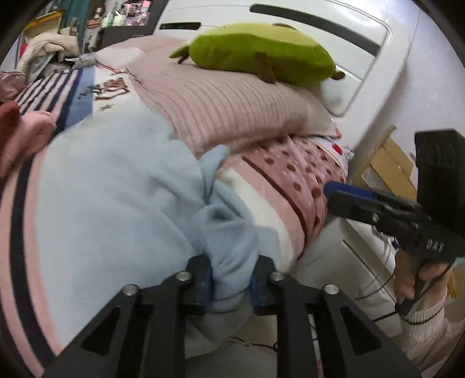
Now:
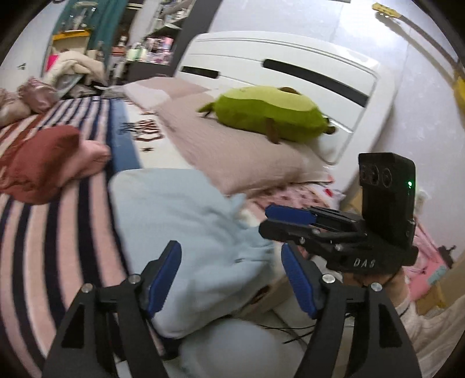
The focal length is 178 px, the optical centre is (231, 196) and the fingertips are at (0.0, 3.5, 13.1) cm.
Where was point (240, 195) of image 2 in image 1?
[221, 147]
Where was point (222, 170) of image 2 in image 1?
[196, 117]
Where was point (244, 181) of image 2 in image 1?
[228, 128]
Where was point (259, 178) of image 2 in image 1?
[249, 124]
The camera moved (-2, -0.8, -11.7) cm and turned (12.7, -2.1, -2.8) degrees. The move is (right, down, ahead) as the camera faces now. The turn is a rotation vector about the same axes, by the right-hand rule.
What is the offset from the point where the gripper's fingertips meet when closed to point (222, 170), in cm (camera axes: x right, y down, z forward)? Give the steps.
In image 1: (196, 117)
Lens distortion: too large to triangulate
Depth by eye ≈ 36.8 cm
Right of the camera ≈ -1.7 cm
Down from the camera ≈ -5.3 cm
From the fingertips = (right, down, depth) − fingertips = (-1.7, -5.3, 36.8) − (0.0, 3.5, 13.1) = (-1.7, -8.8, 23.7) cm
Between the fingers? no
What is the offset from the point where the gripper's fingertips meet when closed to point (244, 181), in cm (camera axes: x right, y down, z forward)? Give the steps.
In image 1: (228, 128)
Lens distortion: too large to triangulate
Depth by eye ≈ 36.0 cm
Right of the camera ≈ 2.8 cm
Down from the camera ≈ -3.1 cm
From the fingertips = (right, down, depth) − fingertips = (2.8, -3.1, 36.0) − (0.0, 3.5, 13.1) = (2.8, -6.6, 22.9) cm
Between the fingers? no
